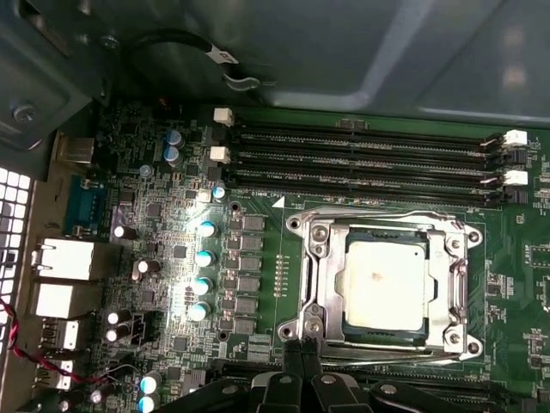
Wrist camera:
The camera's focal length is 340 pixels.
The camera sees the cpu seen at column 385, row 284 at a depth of 16.8 cm.
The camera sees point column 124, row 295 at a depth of 17.6 cm.
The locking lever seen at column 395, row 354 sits 16.8 cm from the camera.
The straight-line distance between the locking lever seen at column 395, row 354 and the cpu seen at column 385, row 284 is 3.5 cm.
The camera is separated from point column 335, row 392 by 10.3 cm.
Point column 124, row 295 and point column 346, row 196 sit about 12.7 cm from each other.
